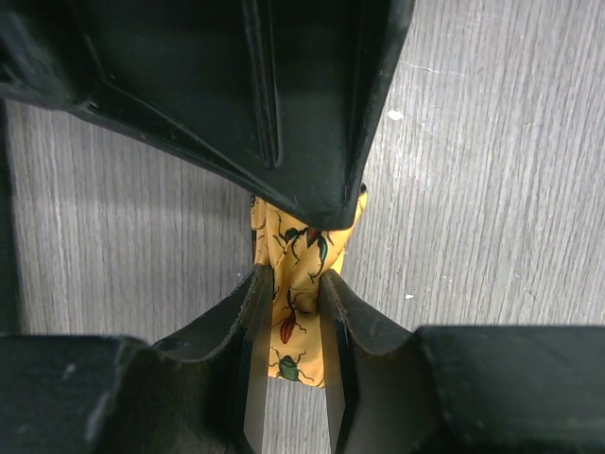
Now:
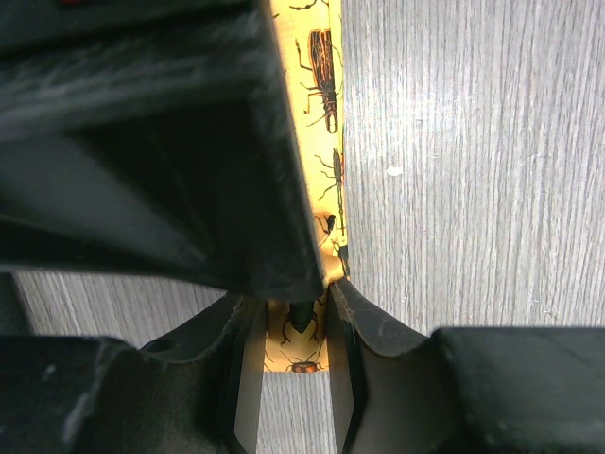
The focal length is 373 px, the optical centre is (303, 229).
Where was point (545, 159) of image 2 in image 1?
[541, 129]
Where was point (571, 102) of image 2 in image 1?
[570, 77]
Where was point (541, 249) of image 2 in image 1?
[527, 221]
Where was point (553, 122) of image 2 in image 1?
[551, 93]
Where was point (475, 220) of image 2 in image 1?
[466, 179]
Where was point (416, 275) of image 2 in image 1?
[402, 226]
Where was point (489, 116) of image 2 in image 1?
[491, 77]
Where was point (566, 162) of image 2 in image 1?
[560, 135]
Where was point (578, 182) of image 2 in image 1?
[569, 158]
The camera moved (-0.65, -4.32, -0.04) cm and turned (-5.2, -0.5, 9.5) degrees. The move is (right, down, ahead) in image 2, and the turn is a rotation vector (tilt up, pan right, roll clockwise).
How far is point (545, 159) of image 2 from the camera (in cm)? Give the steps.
Match in image 1: (541, 129)
Lens distortion: small
Corrected for the turn = (541, 129) rotated by (5.2, 0.5, -9.5) degrees = (530, 51)
Disparity in y = 51 - 159 = -108 px
Pixels from centre = 51 - 229 = -178 px
Depth = (focal length * move down - pixels from centre * move ahead) / disparity = (373 * (-4.32) - (-178) * (-0.04)) / (-108) = (-1611.36 - 7.12) / (-108) = -1618.48 / (-108) = 15.0 cm
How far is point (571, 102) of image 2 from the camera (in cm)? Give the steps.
Match in image 1: (570, 77)
Lens distortion: small
Corrected for the turn = (570, 77) rotated by (5.2, 0.5, -9.5) degrees = (555, -11)
Disparity in y = -11 - 102 = -113 px
Pixels from centre = -11 - 229 = -240 px
Depth = (focal length * move down - pixels from centre * move ahead) / disparity = (373 * (-4.32) - (-240) * (-0.04)) / (-113) = (-1611.36 - 9.6) / (-113) = -1620.96 / (-113) = 14.3 cm
